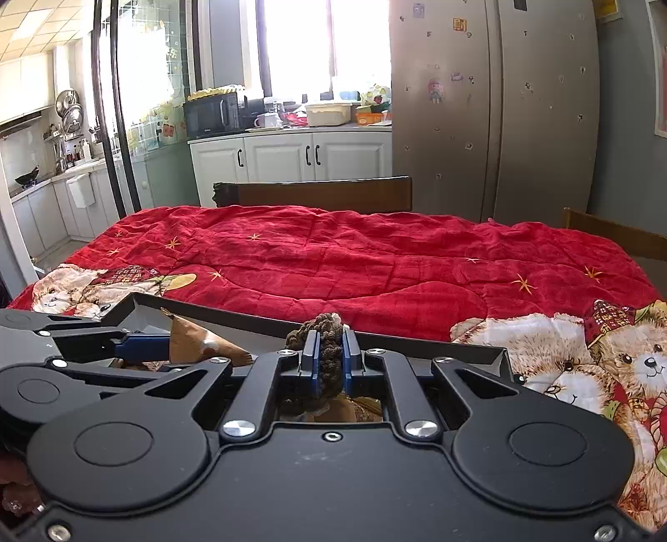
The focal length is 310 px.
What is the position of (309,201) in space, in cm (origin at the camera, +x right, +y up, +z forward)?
(-4.8, 13.3, 67.5)

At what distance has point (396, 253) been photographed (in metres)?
0.376

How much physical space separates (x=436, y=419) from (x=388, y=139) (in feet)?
5.329

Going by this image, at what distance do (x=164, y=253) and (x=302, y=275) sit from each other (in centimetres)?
22.3

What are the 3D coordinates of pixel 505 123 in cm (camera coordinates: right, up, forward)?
(67.8, 54.5, 98.9)

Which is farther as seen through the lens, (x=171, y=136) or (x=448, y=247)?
(x=171, y=136)

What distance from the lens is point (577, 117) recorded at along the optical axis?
0.856 m

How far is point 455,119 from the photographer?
3.454ft

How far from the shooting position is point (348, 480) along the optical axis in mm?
42

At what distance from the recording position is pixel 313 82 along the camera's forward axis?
190.3 cm

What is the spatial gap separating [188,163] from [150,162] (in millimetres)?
337

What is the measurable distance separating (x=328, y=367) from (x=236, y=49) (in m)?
2.431

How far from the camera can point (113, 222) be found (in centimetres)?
219.4

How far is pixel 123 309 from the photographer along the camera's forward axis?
0.244 m

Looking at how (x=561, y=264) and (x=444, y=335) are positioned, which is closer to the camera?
(x=444, y=335)

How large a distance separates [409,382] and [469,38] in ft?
4.229

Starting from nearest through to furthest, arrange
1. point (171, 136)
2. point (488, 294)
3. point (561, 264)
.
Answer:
point (488, 294)
point (561, 264)
point (171, 136)

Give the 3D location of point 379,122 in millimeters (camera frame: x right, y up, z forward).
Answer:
(267, 785, 1603)

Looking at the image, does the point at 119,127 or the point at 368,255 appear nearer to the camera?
the point at 368,255

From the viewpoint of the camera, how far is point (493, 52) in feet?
2.835

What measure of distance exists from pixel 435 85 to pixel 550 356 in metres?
1.133

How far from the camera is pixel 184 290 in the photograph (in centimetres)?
32.9

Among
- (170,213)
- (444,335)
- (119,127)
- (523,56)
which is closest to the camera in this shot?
(444,335)
